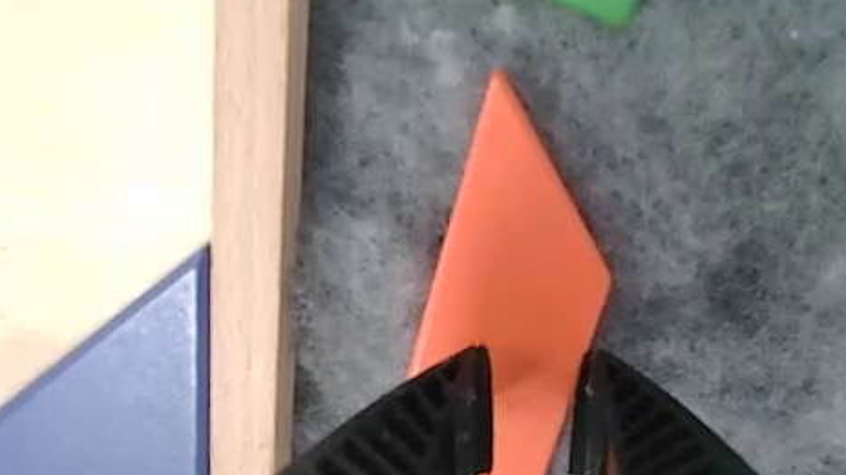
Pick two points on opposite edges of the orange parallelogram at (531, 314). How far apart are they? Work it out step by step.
True span ≈ 2.6 cm
Edge pixels: (431, 286), (595, 332)
Span in pixels = √((595 − 431)² + (332 − 286)²) = 170 px
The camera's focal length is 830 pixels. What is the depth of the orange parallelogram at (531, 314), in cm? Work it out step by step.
Distance from the camera = focal length × true span ÷ span in pixels = 830 × 2.6 ÷ 170 = 12.7 cm
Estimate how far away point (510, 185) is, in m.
0.123
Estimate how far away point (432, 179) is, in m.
0.129
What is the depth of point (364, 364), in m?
0.140
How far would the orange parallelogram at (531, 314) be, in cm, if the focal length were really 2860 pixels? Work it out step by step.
Distance from the camera = focal length × true span ÷ span in pixels = 2860 × 2.6 ÷ 170 = 43.7 cm
